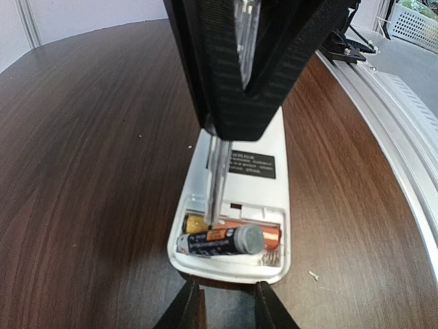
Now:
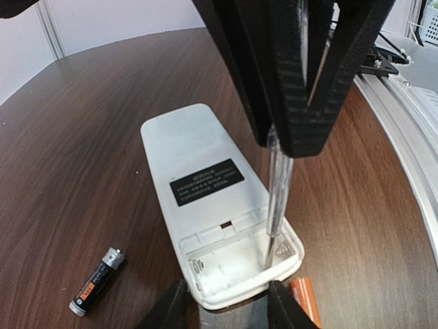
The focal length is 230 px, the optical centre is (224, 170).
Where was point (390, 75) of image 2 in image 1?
[358, 62]
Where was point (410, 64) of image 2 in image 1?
[377, 53]
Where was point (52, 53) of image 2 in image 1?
[28, 41]
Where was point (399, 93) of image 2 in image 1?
[366, 76]
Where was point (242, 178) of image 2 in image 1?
moved
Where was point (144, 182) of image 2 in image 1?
[148, 143]
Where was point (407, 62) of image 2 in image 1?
[374, 51]
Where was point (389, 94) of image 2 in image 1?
[358, 77]
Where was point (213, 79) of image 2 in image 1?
hidden
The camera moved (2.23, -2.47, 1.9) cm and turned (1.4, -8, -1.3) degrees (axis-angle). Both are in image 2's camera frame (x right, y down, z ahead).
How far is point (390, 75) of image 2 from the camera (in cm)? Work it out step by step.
In image 1: (358, 62)
Lens distortion: too large to triangulate
Estimated depth ≈ 22.9 cm
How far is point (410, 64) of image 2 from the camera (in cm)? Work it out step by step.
In image 1: (377, 53)
Lens distortion: too large to triangulate
Estimated depth ≈ 26.4 cm
